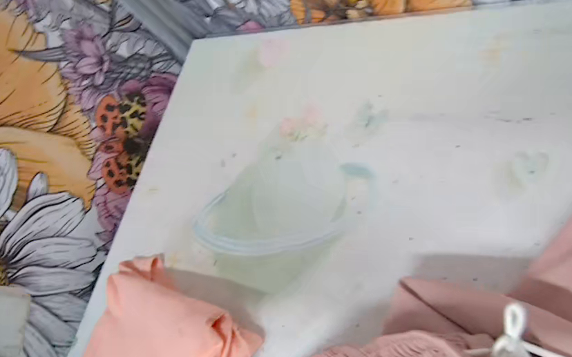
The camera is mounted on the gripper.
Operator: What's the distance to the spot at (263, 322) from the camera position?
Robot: 52.0 cm
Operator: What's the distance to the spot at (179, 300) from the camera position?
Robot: 54.9 cm
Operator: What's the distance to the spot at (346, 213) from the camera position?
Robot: 51.2 cm
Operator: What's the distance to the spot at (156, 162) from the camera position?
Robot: 77.7 cm
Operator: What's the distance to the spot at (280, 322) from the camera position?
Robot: 50.6 cm
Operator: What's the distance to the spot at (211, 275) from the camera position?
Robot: 60.4 cm
